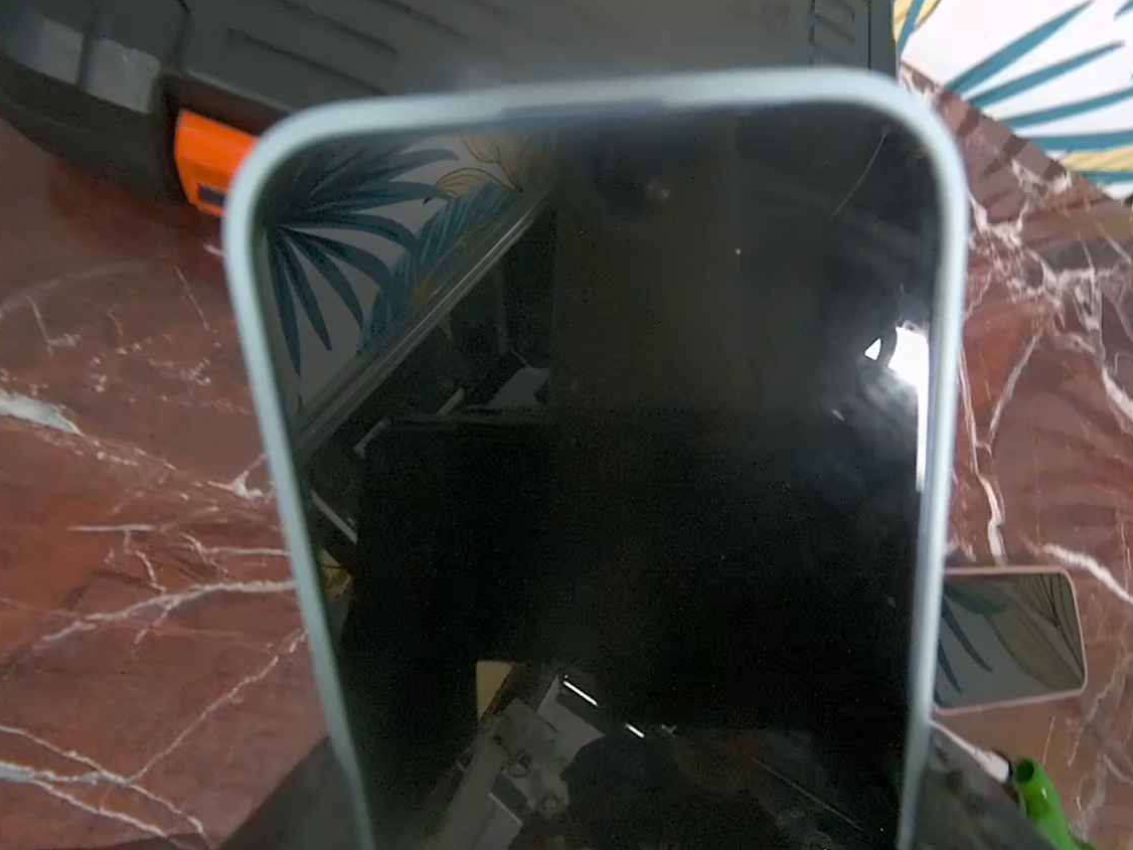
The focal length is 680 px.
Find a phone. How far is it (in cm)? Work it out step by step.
Pixel: (512, 470)
Opposite edges: (284, 527), (945, 522)
Apparent size = √((945 - 284)² + (527 - 522)²) = 661 px
True size ≈ 7.5 cm
Depth = focal length × true size / apparent size = 680 × 7.5 / 661 = 7.7 cm
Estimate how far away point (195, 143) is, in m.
0.215
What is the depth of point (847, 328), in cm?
7.3
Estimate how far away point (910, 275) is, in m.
0.070
